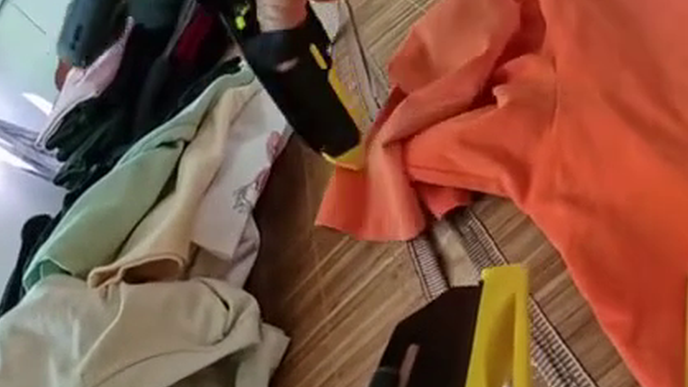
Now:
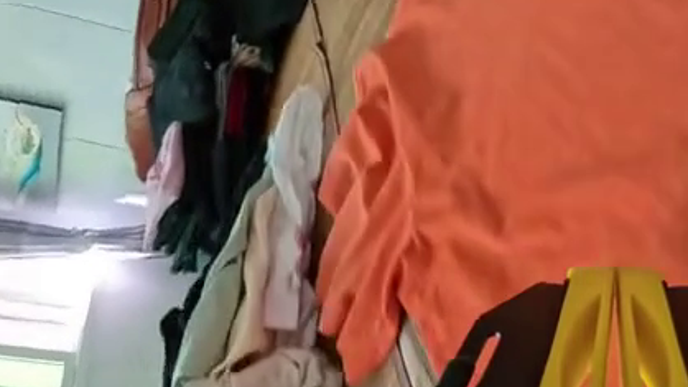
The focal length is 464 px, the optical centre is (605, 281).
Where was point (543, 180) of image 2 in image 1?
out of view
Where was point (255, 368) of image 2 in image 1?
[161, 287]
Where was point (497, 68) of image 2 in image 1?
out of view
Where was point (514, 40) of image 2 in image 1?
out of view
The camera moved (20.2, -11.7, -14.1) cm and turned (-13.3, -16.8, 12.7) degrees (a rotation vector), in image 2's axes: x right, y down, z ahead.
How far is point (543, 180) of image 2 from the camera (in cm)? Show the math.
In image 1: out of view, so can't triangulate
Estimated depth ≈ 32.9 cm
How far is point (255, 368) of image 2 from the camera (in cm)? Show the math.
In image 1: (161, 287)
Lens distortion: too large to triangulate
Estimated depth ≈ 51.6 cm
